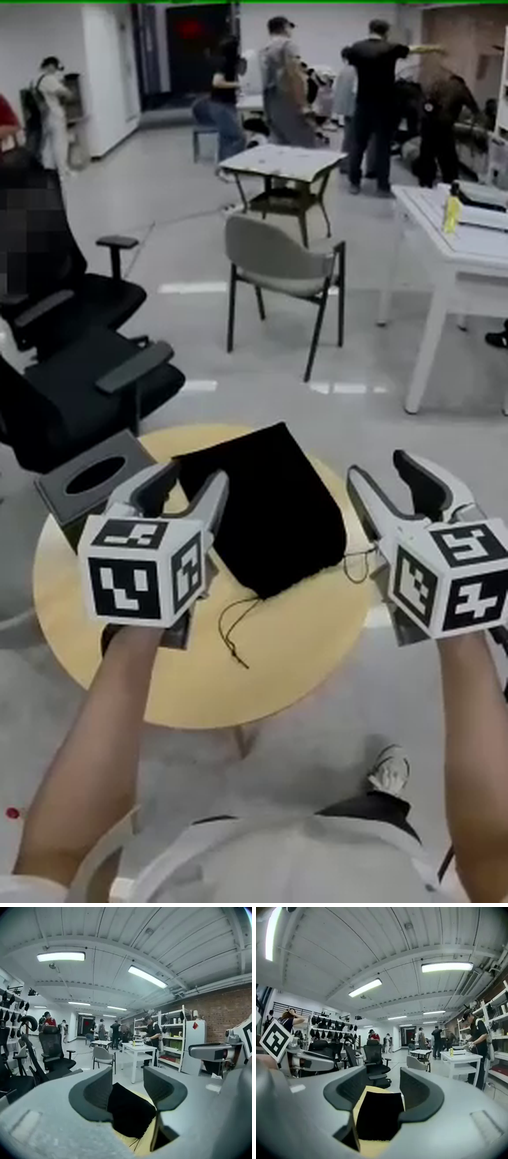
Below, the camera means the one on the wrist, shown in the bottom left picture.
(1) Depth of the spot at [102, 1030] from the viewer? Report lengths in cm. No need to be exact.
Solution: The depth is 363 cm.
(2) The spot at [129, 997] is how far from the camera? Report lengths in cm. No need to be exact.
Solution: Its depth is about 315 cm.
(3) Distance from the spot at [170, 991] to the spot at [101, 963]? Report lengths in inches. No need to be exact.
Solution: Straight line: 96 in.
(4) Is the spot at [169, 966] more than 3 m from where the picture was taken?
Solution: no
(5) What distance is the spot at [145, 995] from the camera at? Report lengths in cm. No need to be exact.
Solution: Close to 307 cm.
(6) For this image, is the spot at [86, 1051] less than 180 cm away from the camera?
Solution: no
